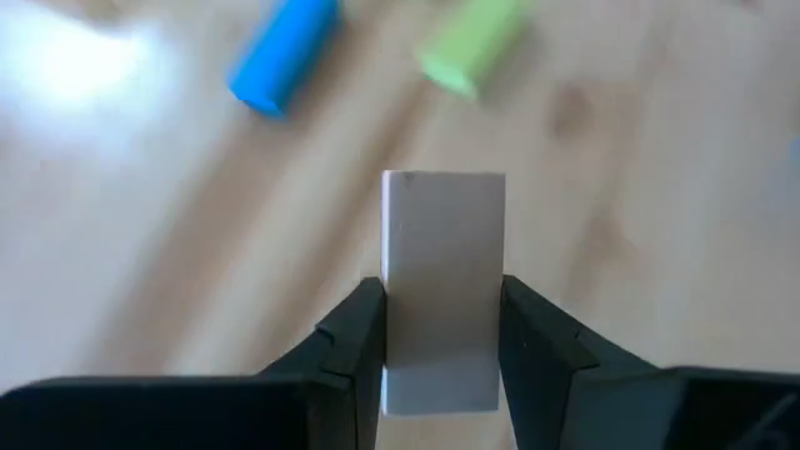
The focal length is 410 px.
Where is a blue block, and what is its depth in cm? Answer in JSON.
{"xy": [279, 63], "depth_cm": 20.6}
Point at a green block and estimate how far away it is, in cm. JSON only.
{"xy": [473, 39], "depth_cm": 20.5}
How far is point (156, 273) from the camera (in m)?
0.189
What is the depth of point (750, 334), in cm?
16.2
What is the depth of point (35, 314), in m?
0.186
